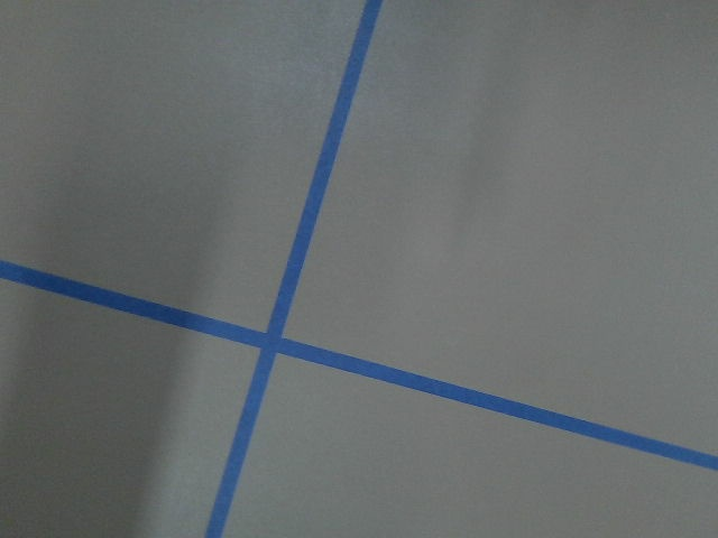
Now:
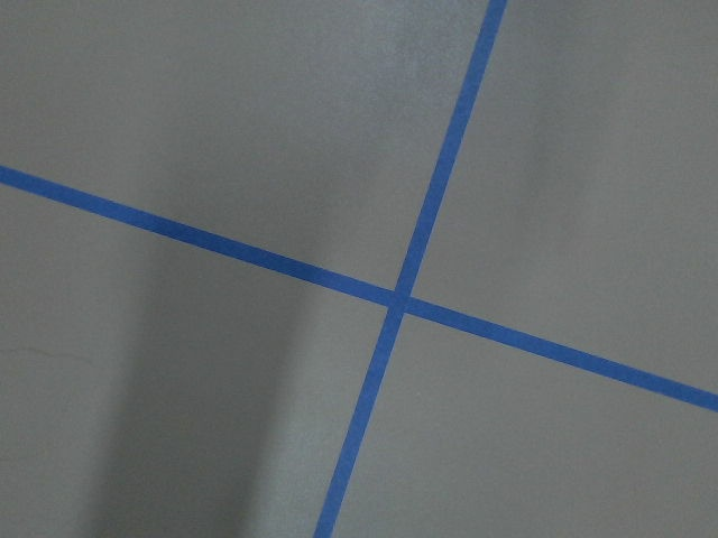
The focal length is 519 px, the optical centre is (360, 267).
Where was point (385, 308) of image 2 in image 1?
[258, 350]
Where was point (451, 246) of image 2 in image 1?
[319, 289]
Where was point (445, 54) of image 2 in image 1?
[309, 114]
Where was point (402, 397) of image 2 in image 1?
[276, 432]
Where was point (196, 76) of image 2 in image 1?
[65, 131]
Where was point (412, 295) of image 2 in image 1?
[283, 336]
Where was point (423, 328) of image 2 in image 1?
[295, 367]
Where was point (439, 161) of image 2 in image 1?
[306, 212]
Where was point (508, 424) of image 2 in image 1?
[375, 450]
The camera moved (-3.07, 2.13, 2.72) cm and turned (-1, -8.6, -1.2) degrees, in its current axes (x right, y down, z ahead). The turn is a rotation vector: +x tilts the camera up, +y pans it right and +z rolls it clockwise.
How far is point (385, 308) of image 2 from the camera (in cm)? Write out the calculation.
Match in image 1: (258, 350)
Lens distortion: small
Corrected for the turn = (258, 350) rotated by (1, 8.6, 1.2) degrees = (336, 338)
Disparity in x = 336 - 385 = -49 px
Pixels from centre = 336 - 360 = -24 px
Depth = (focal length · move right - pixels from centre · move ahead) / disparity = (519 · (-3.07) - (-24) · 2.72) / (-49) = (-1593.33 - (-65.28)) / (-49) = -1528.05 / (-49) = 31.2 cm
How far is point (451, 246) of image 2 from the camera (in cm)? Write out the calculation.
Match in image 1: (319, 289)
Lens distortion: small
Corrected for the turn = (319, 289) rotated by (1, 8.6, 1.2) degrees = (397, 280)
Disparity in x = 397 - 451 = -54 px
Pixels from centre = 397 - 360 = 37 px
Depth = (focal length · move right - pixels from centre · move ahead) / disparity = (519 · (-3.07) - 37 · 2.72) / (-54) = (-1593.33 - 100.64) / (-54) = -1693.97 / (-54) = 31.4 cm
